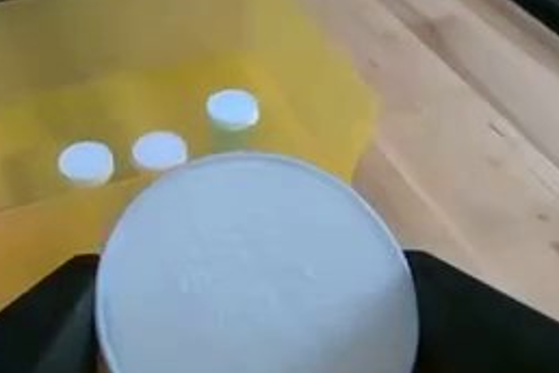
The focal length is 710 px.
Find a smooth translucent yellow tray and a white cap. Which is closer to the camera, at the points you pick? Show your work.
Smooth translucent yellow tray: at (94, 61), depth ≈ 48.6 cm
White cap: at (83, 161), depth ≈ 34.5 cm
Depths: 34.5 < 48.6
Closer to the camera: white cap
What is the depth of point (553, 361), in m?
0.070
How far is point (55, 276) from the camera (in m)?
0.098
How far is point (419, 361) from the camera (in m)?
0.094
